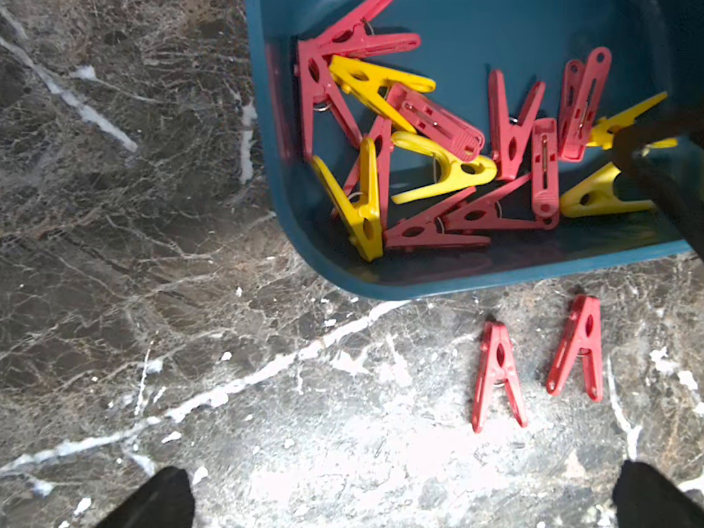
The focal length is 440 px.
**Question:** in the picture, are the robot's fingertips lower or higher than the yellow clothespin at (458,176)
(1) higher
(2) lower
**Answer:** 2

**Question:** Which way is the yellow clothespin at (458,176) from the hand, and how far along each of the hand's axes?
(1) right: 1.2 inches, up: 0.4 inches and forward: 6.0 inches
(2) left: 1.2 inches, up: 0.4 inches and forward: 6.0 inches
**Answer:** 1

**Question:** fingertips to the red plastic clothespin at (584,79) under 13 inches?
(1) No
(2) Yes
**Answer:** 2

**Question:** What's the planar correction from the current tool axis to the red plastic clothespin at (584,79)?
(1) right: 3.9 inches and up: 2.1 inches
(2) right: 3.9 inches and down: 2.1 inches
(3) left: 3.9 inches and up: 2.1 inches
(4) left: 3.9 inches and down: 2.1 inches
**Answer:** 1

